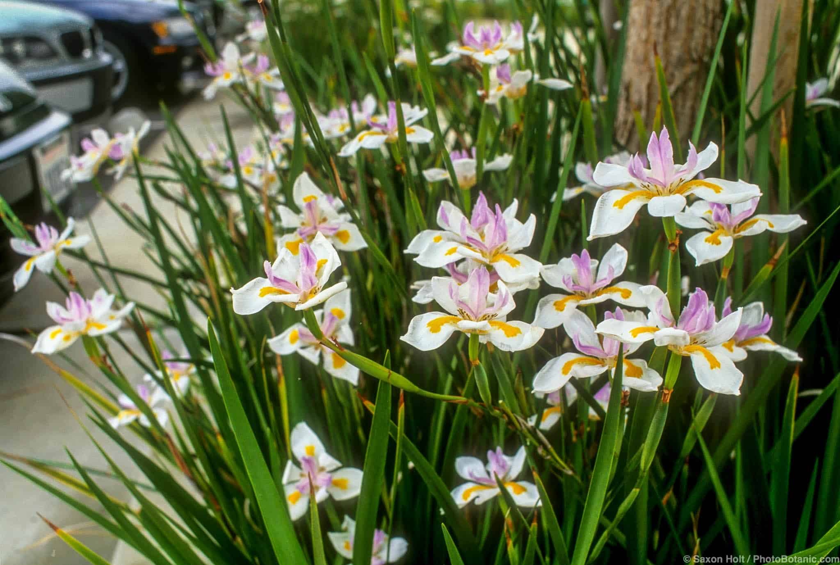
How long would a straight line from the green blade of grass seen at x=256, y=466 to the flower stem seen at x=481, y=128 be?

~44.5 centimetres

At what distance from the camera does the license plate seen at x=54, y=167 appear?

It's about 191.0 centimetres away.

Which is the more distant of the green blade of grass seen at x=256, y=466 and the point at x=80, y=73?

It would be the point at x=80, y=73.

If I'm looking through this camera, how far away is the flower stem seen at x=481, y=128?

About 108.7 centimetres from the camera.

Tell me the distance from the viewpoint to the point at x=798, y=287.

118.6 centimetres, roughly.

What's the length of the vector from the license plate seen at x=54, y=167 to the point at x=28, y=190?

Around 11.5 centimetres.

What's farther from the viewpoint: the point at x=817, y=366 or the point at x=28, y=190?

The point at x=28, y=190 is further away.

